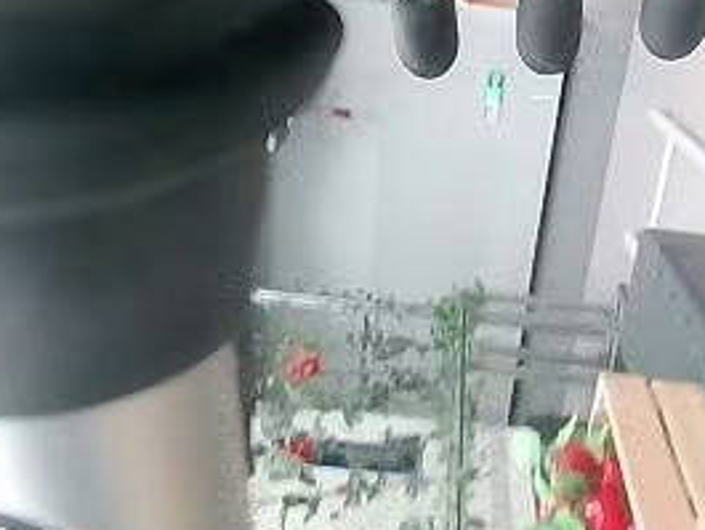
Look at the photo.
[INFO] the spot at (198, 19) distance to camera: 6 cm
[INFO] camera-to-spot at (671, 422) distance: 91 cm
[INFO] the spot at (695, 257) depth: 125 cm
